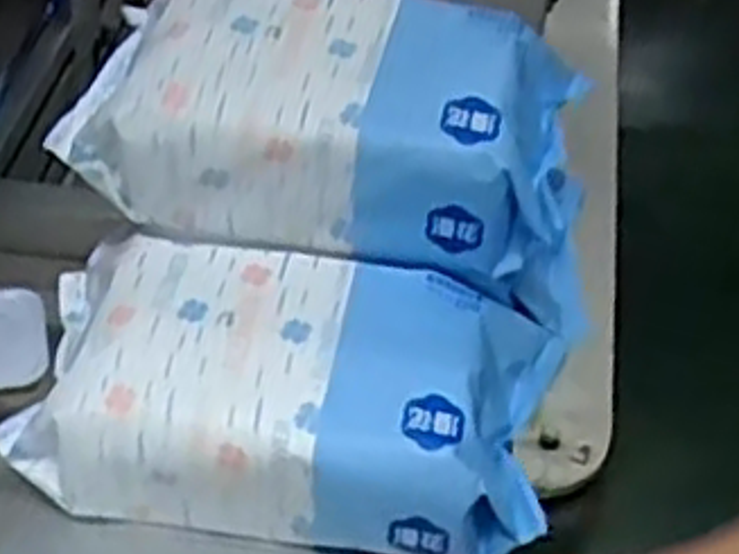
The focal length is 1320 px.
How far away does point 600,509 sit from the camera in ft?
5.479

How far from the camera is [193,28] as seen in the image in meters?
0.481

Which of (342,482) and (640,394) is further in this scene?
(640,394)

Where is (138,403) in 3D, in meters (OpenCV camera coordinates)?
(-0.077, 0.042, 0.439)

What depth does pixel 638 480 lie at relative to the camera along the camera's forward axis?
5.538 ft

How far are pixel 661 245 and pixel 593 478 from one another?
556mm

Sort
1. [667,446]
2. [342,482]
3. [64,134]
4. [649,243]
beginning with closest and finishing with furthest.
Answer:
[342,482]
[64,134]
[667,446]
[649,243]

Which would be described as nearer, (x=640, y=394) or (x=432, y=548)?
(x=432, y=548)

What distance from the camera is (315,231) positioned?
486mm

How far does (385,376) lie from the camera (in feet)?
1.465

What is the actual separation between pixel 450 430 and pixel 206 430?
8.0cm

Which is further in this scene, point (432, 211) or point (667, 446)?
point (667, 446)

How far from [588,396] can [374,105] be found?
1241 mm

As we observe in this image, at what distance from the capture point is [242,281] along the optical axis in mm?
475

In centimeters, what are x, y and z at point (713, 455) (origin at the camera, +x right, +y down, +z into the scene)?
(44.9, 23.4, 173.6)

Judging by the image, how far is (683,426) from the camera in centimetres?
175.7

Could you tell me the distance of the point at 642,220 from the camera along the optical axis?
6.661 ft

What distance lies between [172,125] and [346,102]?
2.43 inches

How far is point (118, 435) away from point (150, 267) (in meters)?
0.071

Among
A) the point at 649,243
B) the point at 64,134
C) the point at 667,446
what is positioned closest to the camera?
the point at 64,134

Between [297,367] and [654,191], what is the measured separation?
168.2 cm

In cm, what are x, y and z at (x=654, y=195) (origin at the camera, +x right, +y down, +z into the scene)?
(44.1, -12.6, 205.4)

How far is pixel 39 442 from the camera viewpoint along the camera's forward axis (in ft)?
1.483
